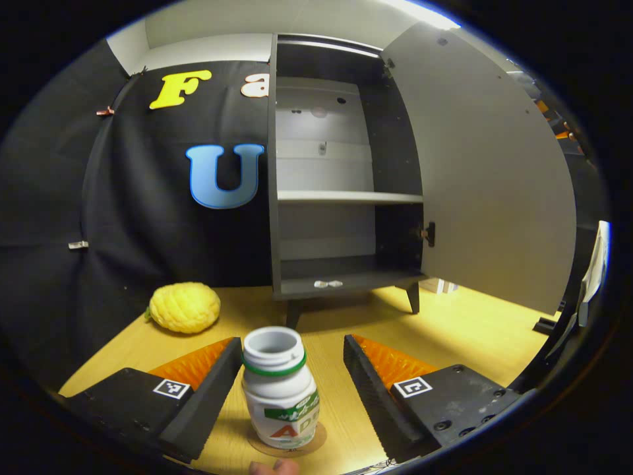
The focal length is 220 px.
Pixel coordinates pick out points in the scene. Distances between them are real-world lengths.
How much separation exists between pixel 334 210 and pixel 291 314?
1.273ft

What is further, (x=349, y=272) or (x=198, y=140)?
(x=198, y=140)

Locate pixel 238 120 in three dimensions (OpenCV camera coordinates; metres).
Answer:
(-0.321, -0.585, 0.742)

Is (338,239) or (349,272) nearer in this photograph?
(349,272)

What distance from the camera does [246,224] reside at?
0.78 meters

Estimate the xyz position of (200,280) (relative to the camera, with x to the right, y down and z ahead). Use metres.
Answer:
(-0.459, 0.199, 0.736)

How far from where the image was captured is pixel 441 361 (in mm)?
294

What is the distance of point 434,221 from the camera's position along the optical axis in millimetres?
424

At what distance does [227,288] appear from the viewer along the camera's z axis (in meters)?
0.75

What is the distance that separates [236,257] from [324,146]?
0.57 meters

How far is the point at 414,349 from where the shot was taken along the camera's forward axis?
355 millimetres

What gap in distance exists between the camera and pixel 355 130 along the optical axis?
69.4 cm

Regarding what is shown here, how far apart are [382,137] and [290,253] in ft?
1.75

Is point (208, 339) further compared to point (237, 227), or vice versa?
point (237, 227)

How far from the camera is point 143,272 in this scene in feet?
2.12

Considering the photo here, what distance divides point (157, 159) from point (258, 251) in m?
0.63

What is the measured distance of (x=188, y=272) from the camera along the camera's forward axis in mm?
715

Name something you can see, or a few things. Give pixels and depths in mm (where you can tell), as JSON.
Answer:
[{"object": "wooden table", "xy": [464, 330]}, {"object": "dark cabinet", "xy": [332, 185], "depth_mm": 689}, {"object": "bumpy yellow fruit", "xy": [183, 307], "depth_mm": 378}, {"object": "white bottle", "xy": [278, 389]}, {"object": "round cork coaster", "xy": [314, 441]}]
